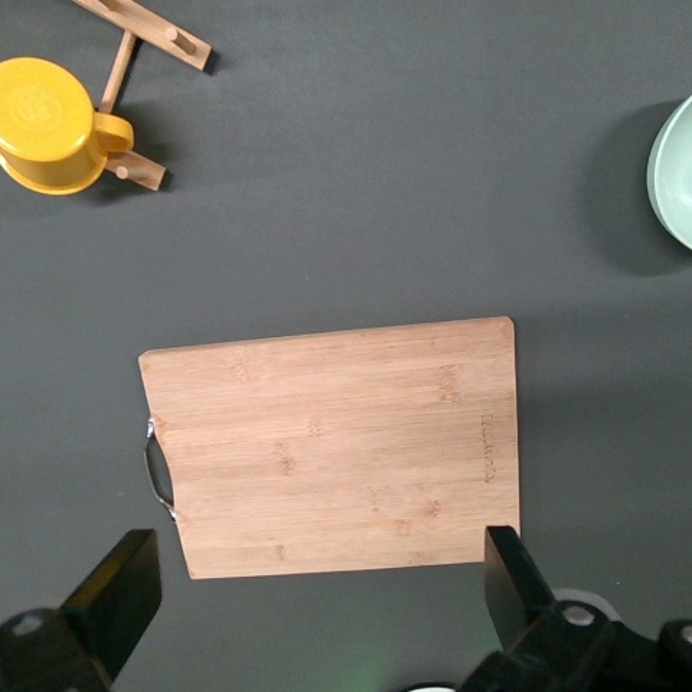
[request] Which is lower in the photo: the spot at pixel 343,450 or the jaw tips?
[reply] the jaw tips
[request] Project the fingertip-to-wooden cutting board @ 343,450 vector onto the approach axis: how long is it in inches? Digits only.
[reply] 13.7
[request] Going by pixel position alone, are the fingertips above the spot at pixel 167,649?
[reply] yes
